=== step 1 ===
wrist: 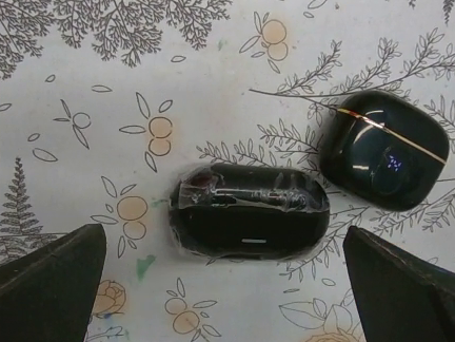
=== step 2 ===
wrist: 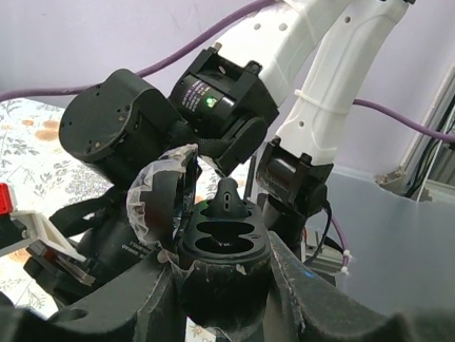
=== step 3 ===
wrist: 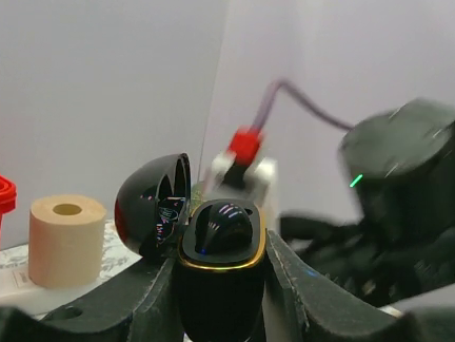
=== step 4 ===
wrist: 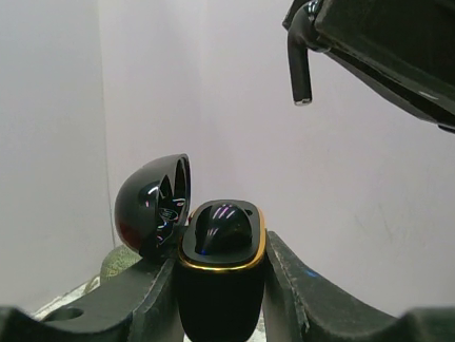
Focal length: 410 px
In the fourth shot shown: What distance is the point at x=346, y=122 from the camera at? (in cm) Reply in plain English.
The camera depth at the point at x=346, y=122 is 66.0 centimetres.

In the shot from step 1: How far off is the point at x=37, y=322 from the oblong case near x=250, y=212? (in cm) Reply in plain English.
The actual distance between the oblong case near x=250, y=212 and the point at x=37, y=322 is close to 8.4 centimetres.

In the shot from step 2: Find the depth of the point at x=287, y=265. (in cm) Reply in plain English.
The camera sees the point at x=287, y=265 at a depth of 10.4 centimetres.

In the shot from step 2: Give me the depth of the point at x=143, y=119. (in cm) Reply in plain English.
The point at x=143, y=119 has a depth from the camera of 27.2 centimetres.

